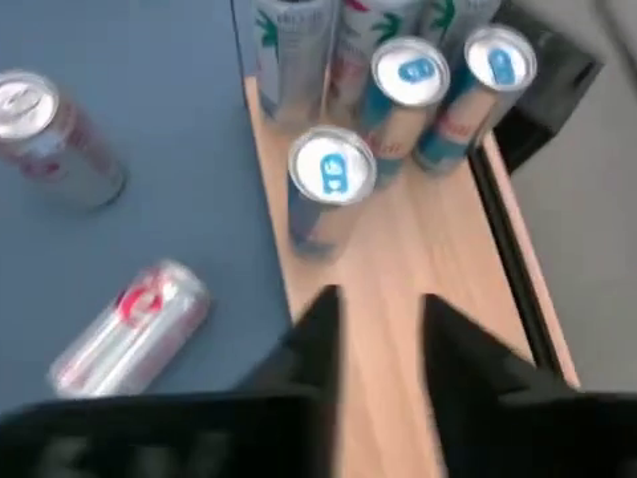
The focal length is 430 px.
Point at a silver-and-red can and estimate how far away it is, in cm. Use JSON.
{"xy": [29, 120], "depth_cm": 28.9}
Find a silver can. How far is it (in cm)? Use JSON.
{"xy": [410, 72], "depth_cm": 27.5}
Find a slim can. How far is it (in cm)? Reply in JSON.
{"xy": [331, 158], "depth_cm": 26.3}
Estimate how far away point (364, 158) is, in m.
0.266
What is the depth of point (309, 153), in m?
0.262
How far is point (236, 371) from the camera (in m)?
0.380
